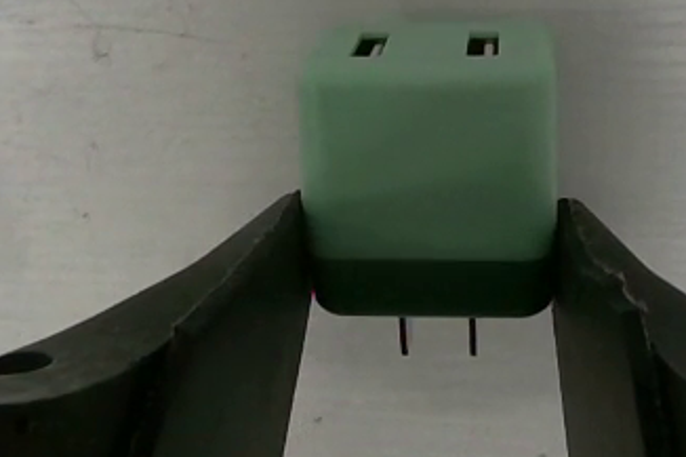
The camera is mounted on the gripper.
Q: Hey, how wide's the green plug seen at (426, 135)?
1. 4 centimeters 2. 2 centimeters
A: 1.
Q: How far away from the viewer does the green plug seen at (426, 135) sit?
1. 25 centimeters 2. 13 centimeters 3. 51 centimeters
A: 2.
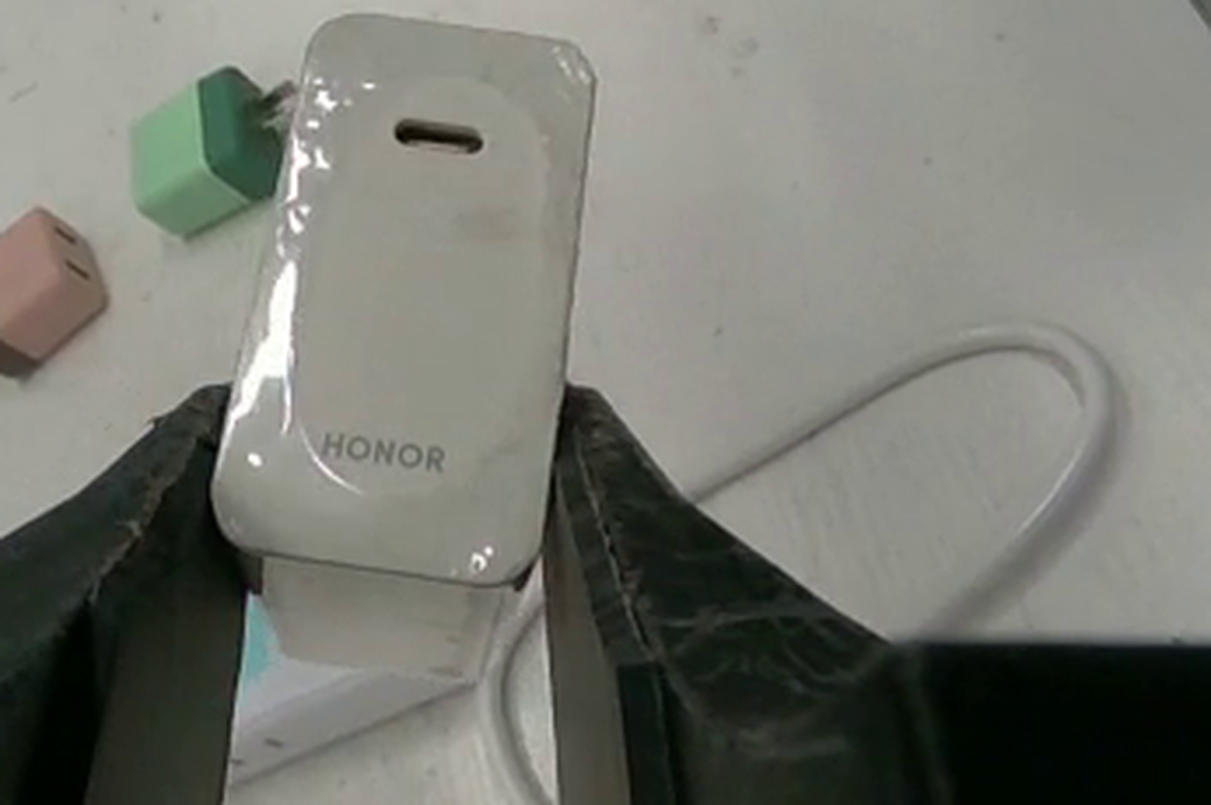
Q: Hey, how wide's the white HONOR charger seen at (404, 288)?
1. 3 centimeters 2. 5 centimeters
A: 1.
Q: How far away from the viewer does the pink plug seen at (26, 288) sit?
1. 23 centimeters 2. 46 centimeters 3. 94 centimeters 4. 11 centimeters
A: 2.
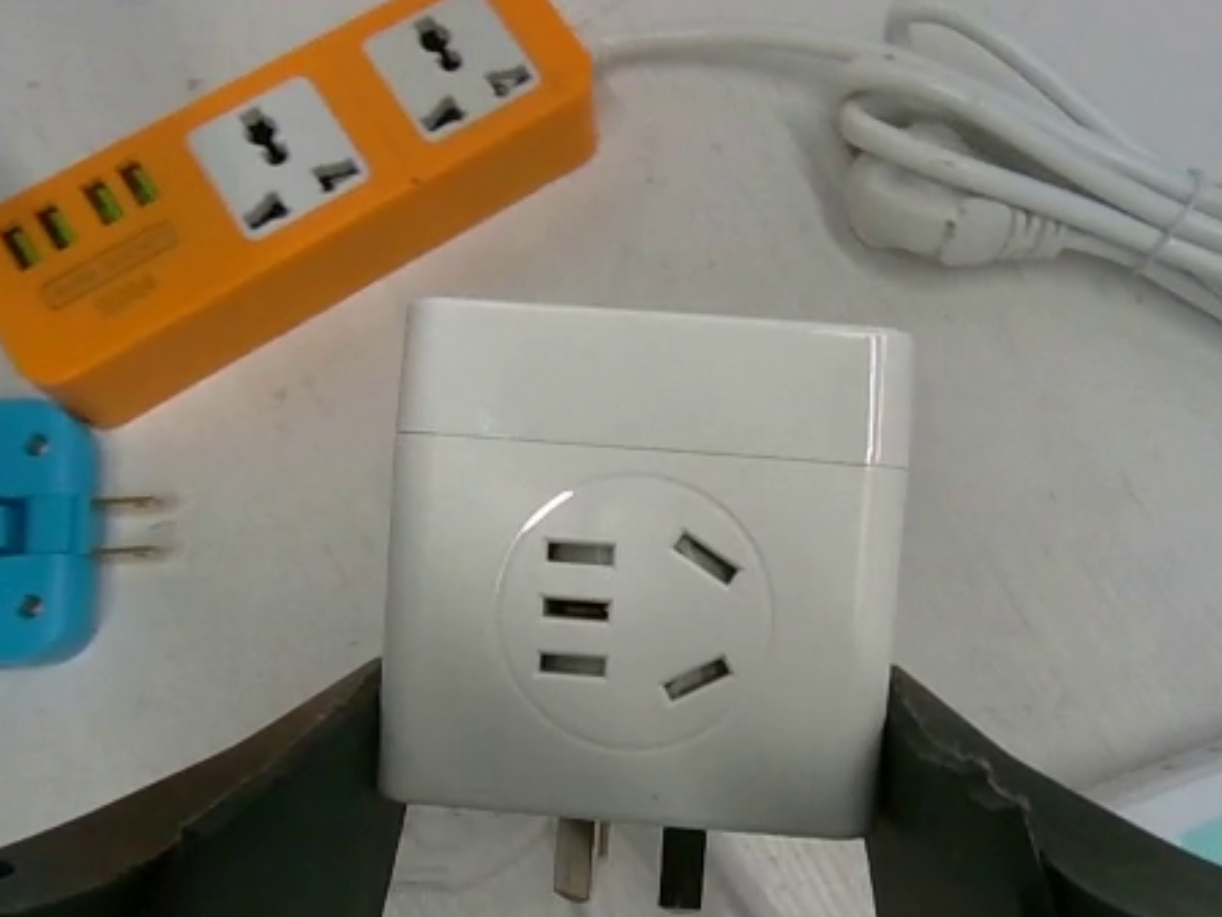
Q: Hey, how wide's the white cube socket seen at (639, 569)?
1. 41 centimeters 2. 21 centimeters 3. 6 centimeters 4. 11 centimeters
A: 3.
Q: How far away from the viewer does the white cube socket seen at (639, 569) sit?
1. 12 centimeters 2. 3 centimeters 3. 6 centimeters
A: 1.
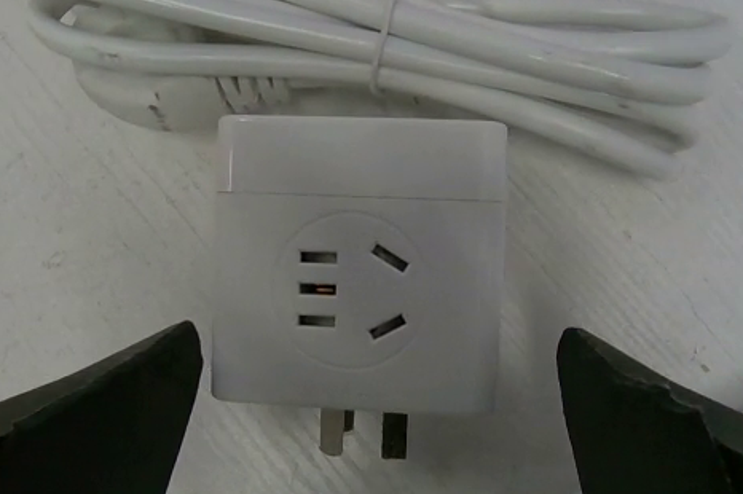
Q: Hey, how wide's the white cube adapter seen at (356, 270)? [centimeters] Round it.
A: 6 centimeters
Q: How far away from the viewer does the white cube adapter seen at (356, 270) sit?
1. 20 centimeters 2. 12 centimeters 3. 7 centimeters 4. 5 centimeters
A: 2.
